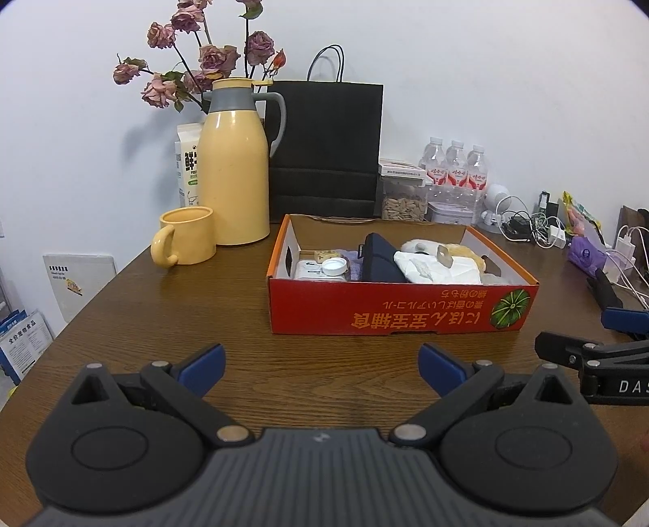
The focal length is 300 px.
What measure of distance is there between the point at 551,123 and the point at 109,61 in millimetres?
1339

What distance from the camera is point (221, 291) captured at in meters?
0.402

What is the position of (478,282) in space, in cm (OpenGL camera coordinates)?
(19.3, -1.4, -33.9)

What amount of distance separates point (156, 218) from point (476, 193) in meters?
0.894

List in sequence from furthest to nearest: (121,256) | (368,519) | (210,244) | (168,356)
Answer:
(121,256)
(210,244)
(168,356)
(368,519)

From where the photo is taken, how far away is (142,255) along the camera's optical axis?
0.495 metres

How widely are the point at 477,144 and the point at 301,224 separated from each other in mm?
564

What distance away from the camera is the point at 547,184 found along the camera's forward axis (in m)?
0.728

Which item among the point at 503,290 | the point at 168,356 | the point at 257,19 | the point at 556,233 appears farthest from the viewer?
the point at 556,233

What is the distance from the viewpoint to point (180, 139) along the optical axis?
1.737ft

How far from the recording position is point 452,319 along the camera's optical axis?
0.319m

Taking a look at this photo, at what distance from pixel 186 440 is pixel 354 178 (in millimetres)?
634

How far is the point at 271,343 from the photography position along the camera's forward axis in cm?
31.1

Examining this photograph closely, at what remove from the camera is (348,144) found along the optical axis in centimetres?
60.4

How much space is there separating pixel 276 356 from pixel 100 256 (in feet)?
2.972

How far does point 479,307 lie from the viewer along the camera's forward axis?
0.313 m

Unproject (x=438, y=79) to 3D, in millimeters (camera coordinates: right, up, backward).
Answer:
(296, 488, -621)

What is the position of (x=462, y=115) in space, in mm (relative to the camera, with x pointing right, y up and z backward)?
(367, 409, -660)

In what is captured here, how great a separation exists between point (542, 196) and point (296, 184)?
73.3cm

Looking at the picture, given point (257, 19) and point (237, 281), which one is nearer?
point (237, 281)

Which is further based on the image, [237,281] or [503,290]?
[237,281]

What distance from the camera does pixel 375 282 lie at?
0.963ft

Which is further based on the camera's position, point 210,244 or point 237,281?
point 210,244
